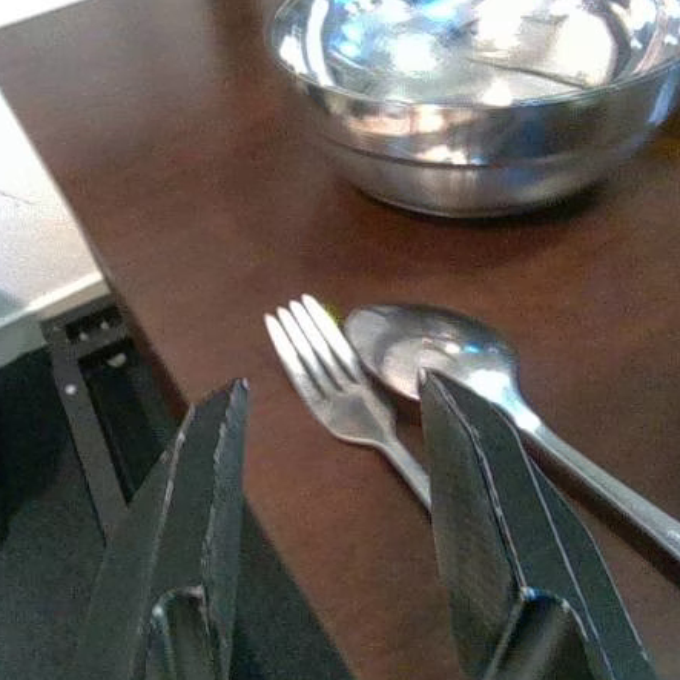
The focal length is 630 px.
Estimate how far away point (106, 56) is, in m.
0.46
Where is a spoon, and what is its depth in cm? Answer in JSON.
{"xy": [399, 340], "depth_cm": 20.6}
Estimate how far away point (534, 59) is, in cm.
26.9
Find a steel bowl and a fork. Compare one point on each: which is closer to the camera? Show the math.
Steel bowl: at (475, 82), depth ~ 27.2 cm
Fork: at (330, 381), depth ~ 20.7 cm
Compare the depths: 20.7 < 27.2
Answer: fork
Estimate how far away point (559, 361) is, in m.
0.20
